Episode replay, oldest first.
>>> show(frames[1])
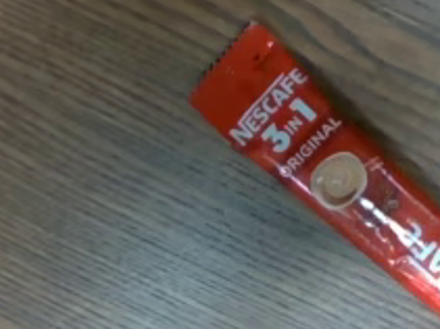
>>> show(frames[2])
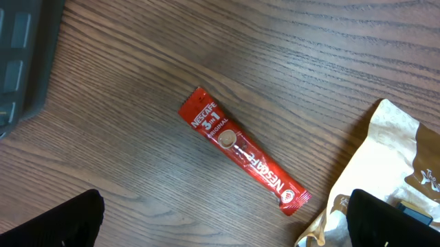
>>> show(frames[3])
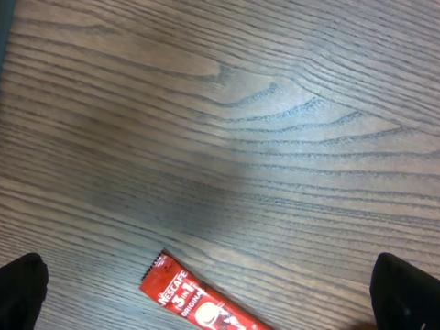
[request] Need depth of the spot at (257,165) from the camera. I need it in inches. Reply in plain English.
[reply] 8.4 in.
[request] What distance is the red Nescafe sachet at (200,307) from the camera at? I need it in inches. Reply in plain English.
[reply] About 8.6 in from the camera.
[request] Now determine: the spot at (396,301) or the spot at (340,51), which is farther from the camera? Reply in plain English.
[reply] I think the spot at (340,51).
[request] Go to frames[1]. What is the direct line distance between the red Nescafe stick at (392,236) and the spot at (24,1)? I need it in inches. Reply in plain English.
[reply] ~5.5 in
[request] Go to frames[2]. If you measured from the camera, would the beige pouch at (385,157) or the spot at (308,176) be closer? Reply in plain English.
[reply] The beige pouch at (385,157) sits closer.
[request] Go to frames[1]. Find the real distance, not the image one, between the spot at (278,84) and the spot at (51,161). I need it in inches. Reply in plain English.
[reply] They're about 3.4 in apart.
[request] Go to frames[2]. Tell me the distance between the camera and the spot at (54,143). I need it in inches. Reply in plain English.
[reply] About 9.6 in.
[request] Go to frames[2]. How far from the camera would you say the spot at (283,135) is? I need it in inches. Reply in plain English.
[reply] Roughly 8.5 in.
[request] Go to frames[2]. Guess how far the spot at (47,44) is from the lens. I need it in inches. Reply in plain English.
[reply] The spot at (47,44) sits about 7.8 in away.
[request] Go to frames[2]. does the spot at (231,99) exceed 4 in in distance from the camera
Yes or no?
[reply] yes
